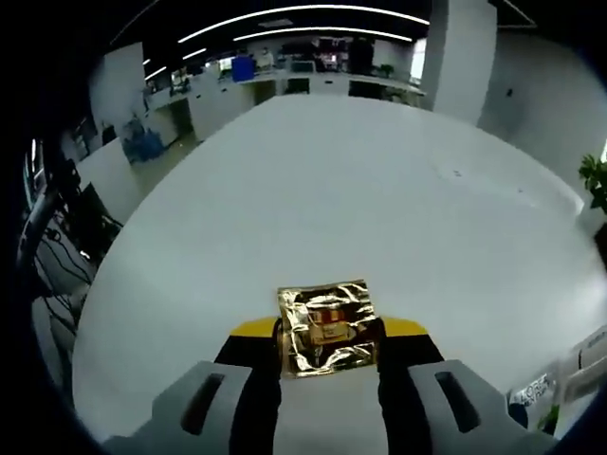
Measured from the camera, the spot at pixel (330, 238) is 7 in away.
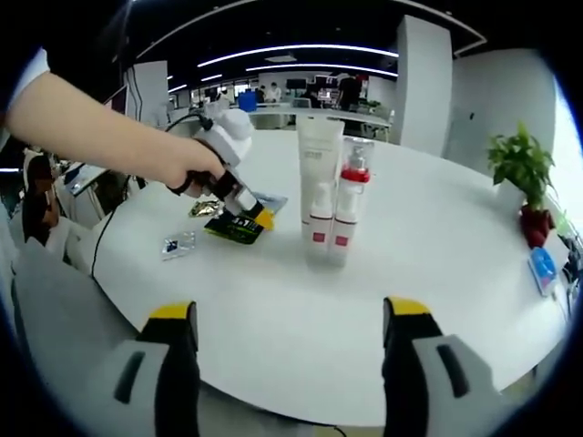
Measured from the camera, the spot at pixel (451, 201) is 17 in away.
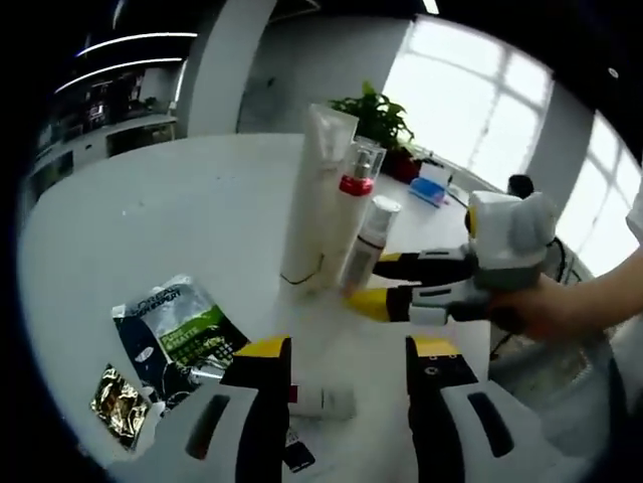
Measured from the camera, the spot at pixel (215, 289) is 8 in away.
